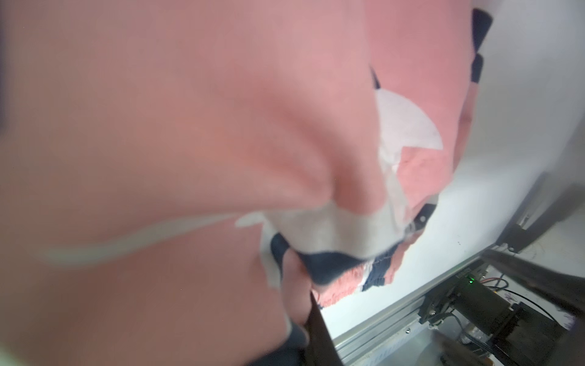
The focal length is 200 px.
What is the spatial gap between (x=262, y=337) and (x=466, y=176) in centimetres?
27.9

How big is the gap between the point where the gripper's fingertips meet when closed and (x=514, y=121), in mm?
318

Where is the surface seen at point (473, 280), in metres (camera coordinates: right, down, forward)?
(0.333, 0.170, 0.371)

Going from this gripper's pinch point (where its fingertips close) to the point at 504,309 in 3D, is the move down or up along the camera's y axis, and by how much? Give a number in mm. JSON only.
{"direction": "down", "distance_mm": 140}

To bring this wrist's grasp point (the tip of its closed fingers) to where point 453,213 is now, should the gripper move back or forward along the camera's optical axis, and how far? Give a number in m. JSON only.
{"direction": "forward", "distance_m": 0.165}

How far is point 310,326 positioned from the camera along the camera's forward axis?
0.07 meters

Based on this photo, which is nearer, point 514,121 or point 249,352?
point 249,352

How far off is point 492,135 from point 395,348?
35.5cm

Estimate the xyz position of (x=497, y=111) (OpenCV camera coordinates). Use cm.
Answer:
(21.2, -6.6, 20.8)

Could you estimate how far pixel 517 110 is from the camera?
229 mm

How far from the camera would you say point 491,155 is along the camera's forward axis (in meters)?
0.24

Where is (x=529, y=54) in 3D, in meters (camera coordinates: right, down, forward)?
(0.229, -0.112, 0.195)

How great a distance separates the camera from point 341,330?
24.0 centimetres

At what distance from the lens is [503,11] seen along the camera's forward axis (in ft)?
0.50

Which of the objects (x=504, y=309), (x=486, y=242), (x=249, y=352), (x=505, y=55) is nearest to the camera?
(x=249, y=352)

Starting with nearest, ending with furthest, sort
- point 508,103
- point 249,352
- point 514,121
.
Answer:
point 249,352
point 508,103
point 514,121

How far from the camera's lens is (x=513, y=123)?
0.24 m

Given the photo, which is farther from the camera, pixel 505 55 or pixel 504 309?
pixel 504 309

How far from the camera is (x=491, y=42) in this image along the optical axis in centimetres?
16.1

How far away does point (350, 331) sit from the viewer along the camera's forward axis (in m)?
0.25

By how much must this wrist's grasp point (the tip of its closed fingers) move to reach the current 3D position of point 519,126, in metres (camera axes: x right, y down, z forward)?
(0.278, -0.112, 0.153)

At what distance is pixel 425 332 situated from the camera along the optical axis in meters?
0.40

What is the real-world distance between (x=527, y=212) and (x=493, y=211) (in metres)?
0.13

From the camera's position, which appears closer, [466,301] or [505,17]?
[505,17]

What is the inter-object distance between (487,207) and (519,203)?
0.15 meters

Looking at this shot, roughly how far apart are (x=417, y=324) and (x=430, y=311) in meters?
0.04

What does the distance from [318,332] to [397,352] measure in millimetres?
441
